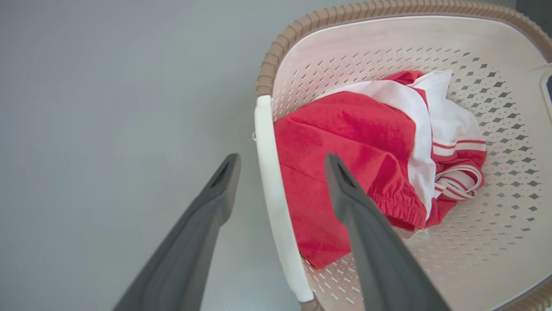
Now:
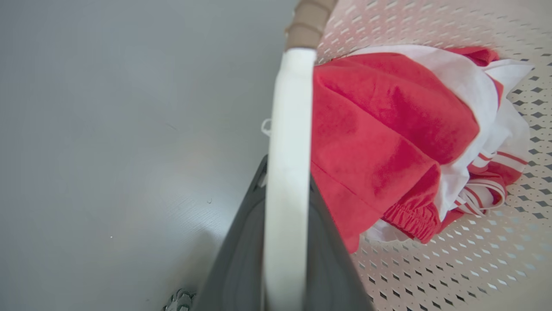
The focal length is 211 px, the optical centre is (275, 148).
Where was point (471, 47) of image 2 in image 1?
[398, 73]
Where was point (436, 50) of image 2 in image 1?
[371, 82]
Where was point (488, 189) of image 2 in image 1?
[463, 172]
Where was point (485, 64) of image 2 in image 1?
[412, 81]
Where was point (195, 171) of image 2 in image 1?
hidden
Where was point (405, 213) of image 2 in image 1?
[387, 201]
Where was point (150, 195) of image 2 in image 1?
hidden
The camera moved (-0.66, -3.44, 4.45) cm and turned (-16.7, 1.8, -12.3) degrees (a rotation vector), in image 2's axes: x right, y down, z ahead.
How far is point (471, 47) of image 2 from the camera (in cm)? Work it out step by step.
Match in image 1: (398, 73)
Lens distortion: too large to triangulate
Depth ~ 16.4 cm
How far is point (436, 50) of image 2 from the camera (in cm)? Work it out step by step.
Match in image 1: (371, 82)
Lens distortion: small
Without the rotation = (371, 82) rotated by (16.7, -1.8, 12.3) degrees = (395, 33)
Disparity in x = 395 - 436 = -41 px
Pixels from centre = 395 - 275 = 120 px
Depth = (focal length * move right - pixels from centre * move ahead) / disparity = (211 * (-0.66) - 120 * 4.45) / (-41) = (-139.26 - 534) / (-41) = -673.26 / (-41) = 16.4 cm
